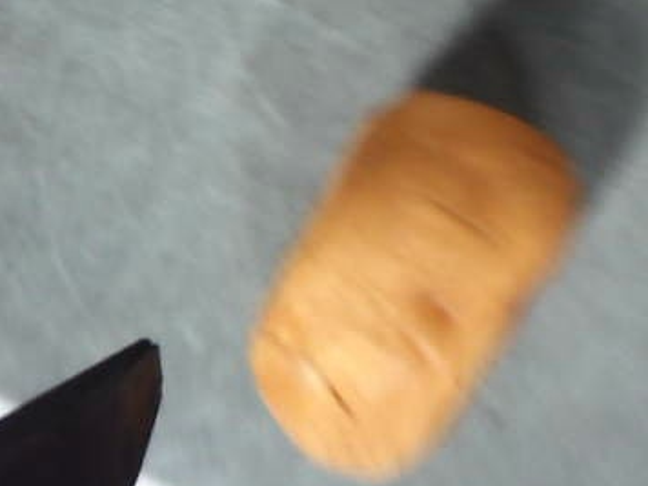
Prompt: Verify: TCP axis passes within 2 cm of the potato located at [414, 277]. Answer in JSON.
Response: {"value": true}

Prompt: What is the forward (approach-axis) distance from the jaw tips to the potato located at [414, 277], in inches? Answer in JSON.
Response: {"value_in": 1.2}

